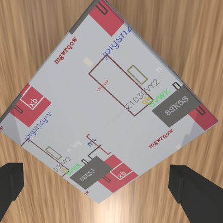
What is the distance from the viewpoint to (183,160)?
9.04 inches

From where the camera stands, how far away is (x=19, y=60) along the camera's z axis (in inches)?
7.41

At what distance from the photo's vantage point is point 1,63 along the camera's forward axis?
19.0 centimetres

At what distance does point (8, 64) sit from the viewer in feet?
0.624

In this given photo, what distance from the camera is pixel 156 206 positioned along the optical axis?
26.2 centimetres

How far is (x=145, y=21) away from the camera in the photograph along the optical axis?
0.171 meters

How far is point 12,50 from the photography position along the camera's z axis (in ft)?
0.605

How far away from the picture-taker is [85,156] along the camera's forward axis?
0.132m
